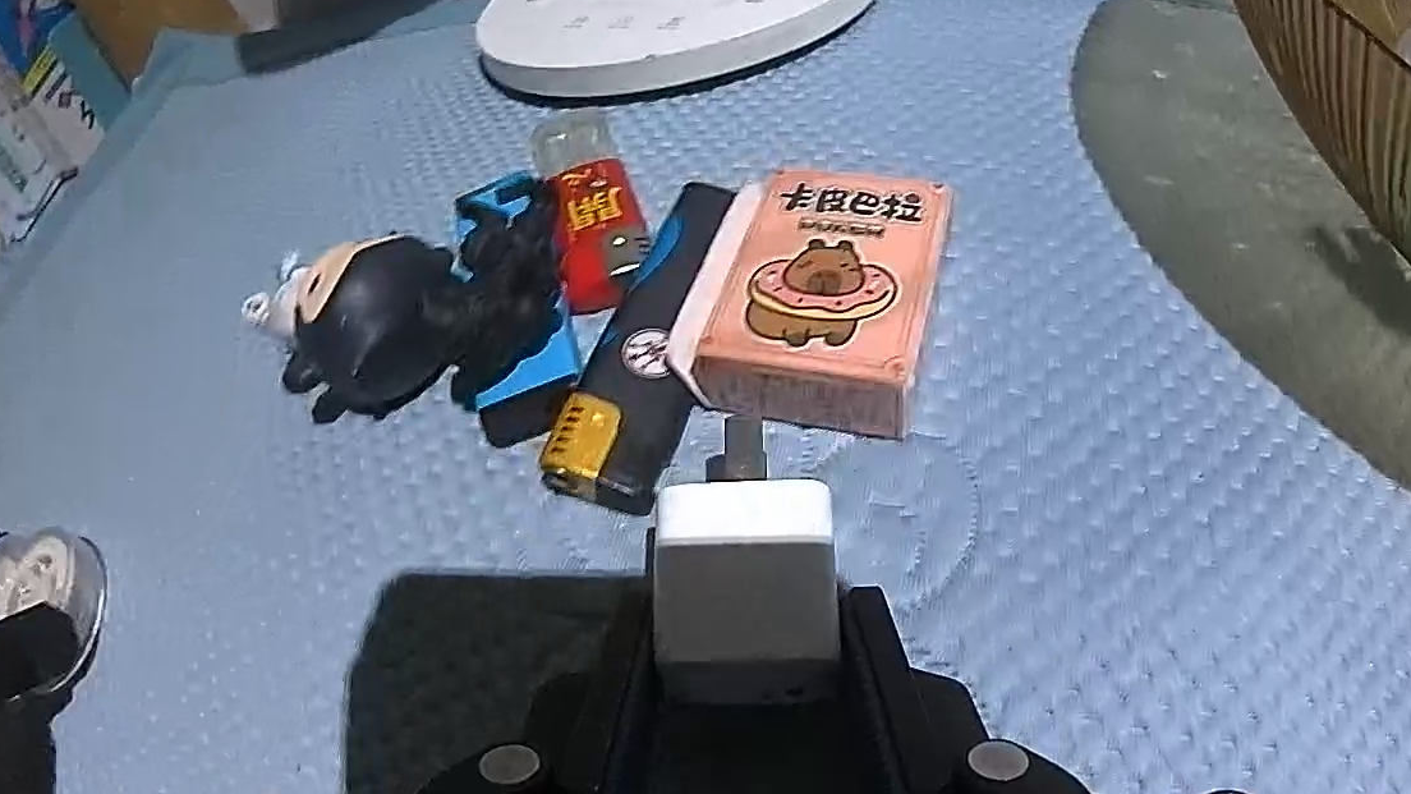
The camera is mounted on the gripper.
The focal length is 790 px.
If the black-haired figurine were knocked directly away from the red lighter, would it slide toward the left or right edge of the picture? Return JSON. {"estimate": "left"}
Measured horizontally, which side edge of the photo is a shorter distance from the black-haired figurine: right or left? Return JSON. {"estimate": "left"}
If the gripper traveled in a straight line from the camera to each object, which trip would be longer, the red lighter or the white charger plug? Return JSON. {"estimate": "the red lighter"}
